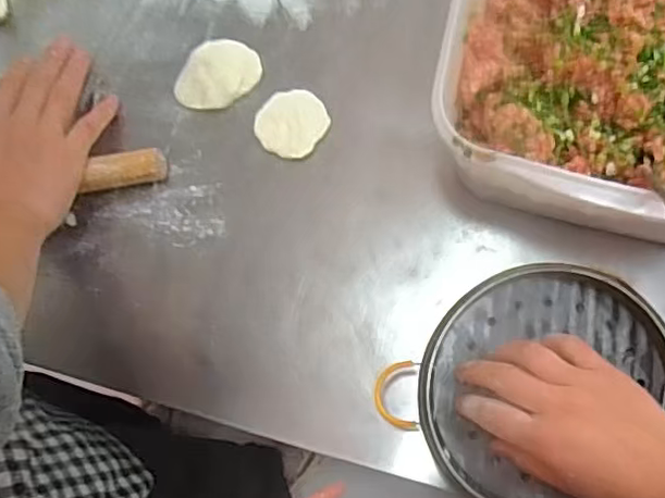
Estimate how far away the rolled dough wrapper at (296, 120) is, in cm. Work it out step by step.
Endpoints: (253, 125), (330, 125)
Physical span ≈ 6.2 cm
Apparent span = 330 - 253 = 77 px
Focal length ≈ 650 px
Depth = focal length · physical span / apparent span = 650 · 6.2 / 77 = 52.3 cm
